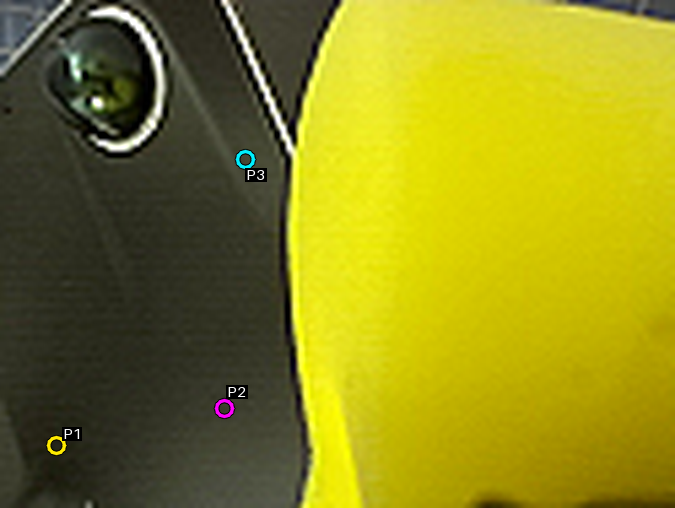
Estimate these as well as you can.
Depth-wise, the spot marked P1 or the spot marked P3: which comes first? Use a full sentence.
Between the spot marked P1 and the spot marked P3, the one closer to the camera is the spot marked P3.
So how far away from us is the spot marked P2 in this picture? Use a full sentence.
By my estimate, the spot marked P2 is 18.4 cm from the camera.
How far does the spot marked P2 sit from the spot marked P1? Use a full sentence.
distance from the spot marked P1 to the spot marked P2 is roughly 11.9 cm
